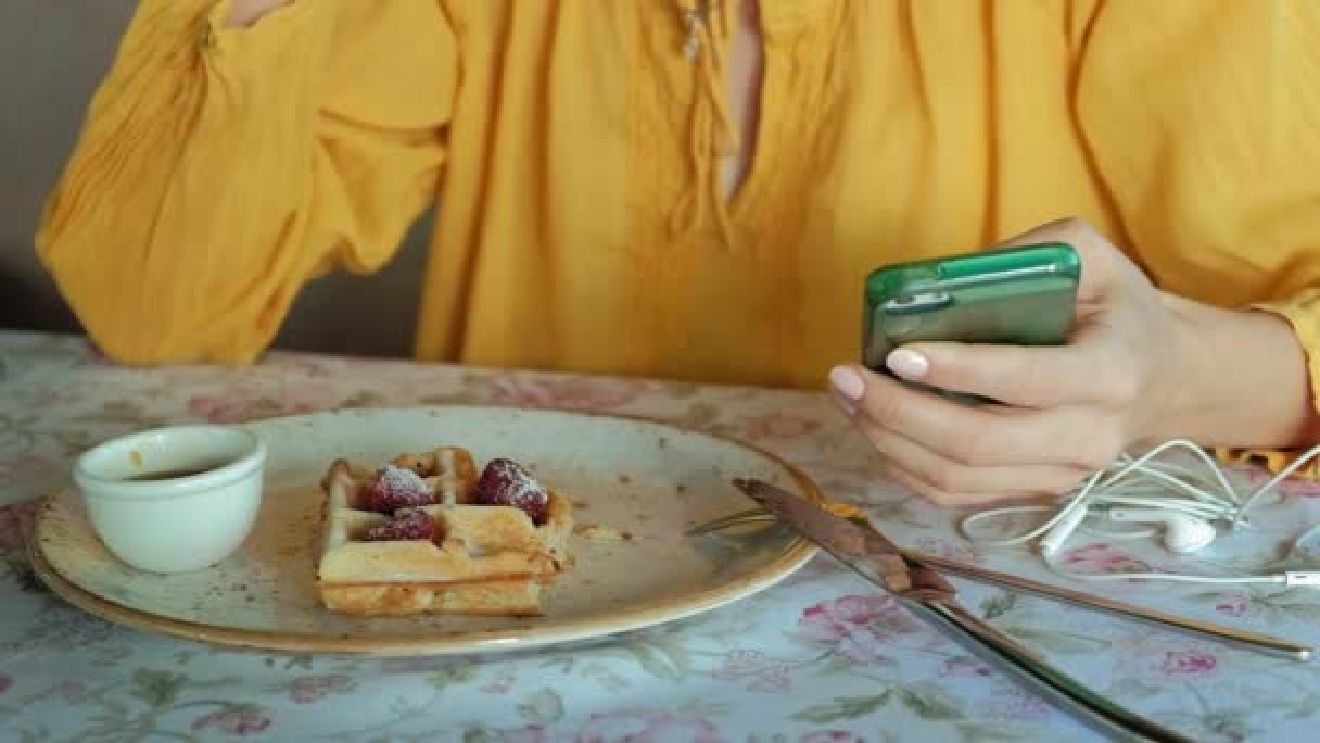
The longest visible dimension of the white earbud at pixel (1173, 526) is 3.8cm.
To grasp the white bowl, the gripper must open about 6.0cm.
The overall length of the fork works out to 20.2cm.
